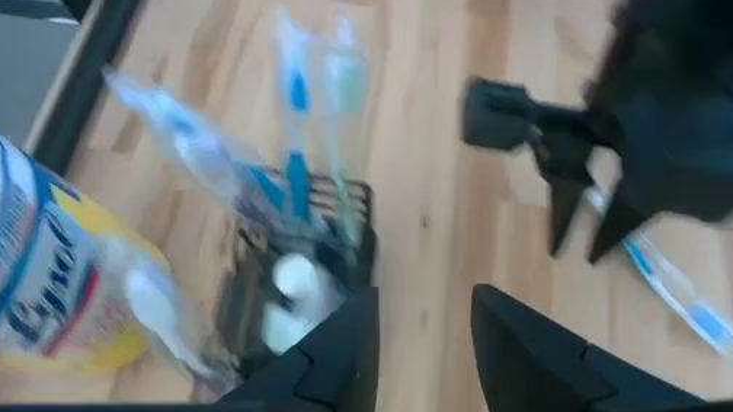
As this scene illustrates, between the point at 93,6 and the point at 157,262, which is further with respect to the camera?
the point at 93,6

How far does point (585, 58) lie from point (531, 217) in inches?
6.75

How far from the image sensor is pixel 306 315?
0.255 m

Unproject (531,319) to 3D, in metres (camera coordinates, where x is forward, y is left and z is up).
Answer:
(0.085, -0.030, -0.021)

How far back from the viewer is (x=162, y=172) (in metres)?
0.397

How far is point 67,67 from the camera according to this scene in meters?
0.422

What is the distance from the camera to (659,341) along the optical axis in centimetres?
33.4

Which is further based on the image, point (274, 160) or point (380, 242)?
point (274, 160)

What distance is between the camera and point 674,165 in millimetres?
177

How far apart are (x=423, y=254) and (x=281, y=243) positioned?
0.134 m

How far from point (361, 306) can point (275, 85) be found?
1.202 feet

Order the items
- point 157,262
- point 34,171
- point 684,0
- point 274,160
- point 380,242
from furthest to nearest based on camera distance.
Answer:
point 274,160, point 380,242, point 157,262, point 34,171, point 684,0

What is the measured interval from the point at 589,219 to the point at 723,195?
19.8 cm

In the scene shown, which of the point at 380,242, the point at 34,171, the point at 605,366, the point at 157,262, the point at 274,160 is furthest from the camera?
the point at 274,160

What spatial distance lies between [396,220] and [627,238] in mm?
168

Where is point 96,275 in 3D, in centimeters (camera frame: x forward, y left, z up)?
(25.6, 14.4, -3.7)

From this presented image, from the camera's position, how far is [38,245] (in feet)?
0.693

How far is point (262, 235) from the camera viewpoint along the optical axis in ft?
0.880

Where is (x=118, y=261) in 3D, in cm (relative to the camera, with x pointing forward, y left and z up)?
(27.6, 14.3, -3.2)

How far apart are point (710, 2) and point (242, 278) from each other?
0.835 feet

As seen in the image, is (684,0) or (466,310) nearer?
(684,0)

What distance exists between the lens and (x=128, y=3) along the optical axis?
45.1cm

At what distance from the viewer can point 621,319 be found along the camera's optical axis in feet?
1.117
